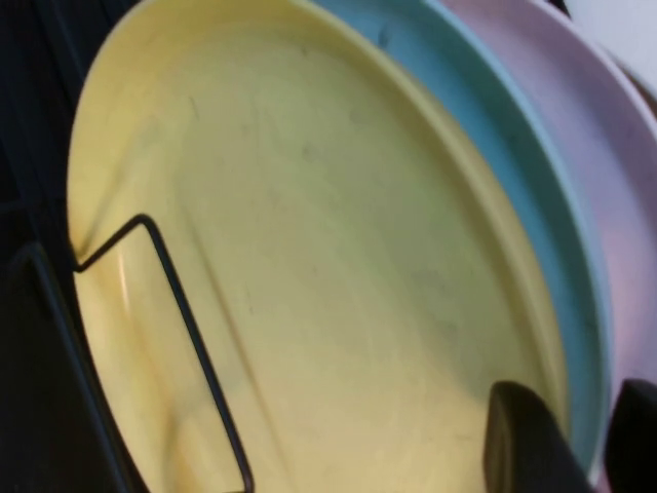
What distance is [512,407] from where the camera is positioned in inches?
3.96

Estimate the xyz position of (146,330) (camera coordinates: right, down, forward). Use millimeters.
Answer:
(-72, 32, 258)

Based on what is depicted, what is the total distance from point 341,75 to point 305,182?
0.035m

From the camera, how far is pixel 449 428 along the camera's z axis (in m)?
0.160

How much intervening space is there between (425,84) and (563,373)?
0.204 feet

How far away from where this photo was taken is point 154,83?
0.195 m

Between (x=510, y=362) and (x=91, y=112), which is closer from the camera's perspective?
(x=510, y=362)

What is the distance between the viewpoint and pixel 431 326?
0.153 meters

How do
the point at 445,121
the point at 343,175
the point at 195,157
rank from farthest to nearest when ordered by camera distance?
the point at 195,157
the point at 343,175
the point at 445,121

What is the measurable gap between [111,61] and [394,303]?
11.2cm

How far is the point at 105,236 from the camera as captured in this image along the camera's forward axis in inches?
9.68

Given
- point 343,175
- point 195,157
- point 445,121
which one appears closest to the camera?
point 445,121

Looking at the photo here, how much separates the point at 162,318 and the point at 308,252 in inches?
3.78

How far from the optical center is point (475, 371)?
0.146 m

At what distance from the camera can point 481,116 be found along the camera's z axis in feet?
0.394

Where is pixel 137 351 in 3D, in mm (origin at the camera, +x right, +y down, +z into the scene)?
(-77, 41, 262)

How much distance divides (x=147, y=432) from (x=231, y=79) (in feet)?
0.508

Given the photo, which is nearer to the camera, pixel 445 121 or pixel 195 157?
pixel 445 121

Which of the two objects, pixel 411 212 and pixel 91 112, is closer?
pixel 411 212

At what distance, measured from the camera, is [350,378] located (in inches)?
7.17

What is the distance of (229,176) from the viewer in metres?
0.195

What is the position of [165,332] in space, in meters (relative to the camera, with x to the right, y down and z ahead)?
(-0.062, 0.032, 0.250)

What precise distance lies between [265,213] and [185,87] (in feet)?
0.150
